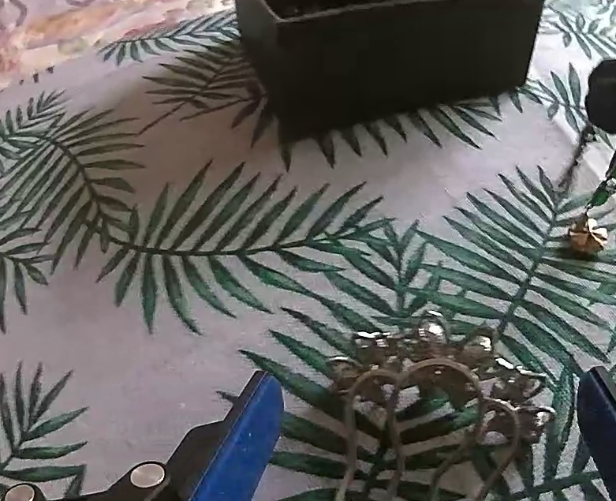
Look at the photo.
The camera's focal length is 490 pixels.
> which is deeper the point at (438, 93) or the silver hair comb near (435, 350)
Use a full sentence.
Comparing the point at (438, 93) with the silver hair comb near (435, 350), the object at greater depth is the point at (438, 93).
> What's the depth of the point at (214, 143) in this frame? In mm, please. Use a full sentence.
The z-distance from the camera to the point at (214, 143) is 216mm.
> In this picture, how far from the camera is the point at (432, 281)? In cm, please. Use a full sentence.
From the viewpoint of this photo, the point at (432, 281) is 15.7cm away.
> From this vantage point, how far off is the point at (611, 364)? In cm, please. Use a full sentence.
The depth of the point at (611, 364) is 12.7cm.
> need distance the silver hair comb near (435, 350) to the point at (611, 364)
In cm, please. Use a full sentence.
Going straight from the silver hair comb near (435, 350) to the point at (611, 364) covers 6.0cm.
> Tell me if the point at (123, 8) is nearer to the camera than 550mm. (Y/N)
N
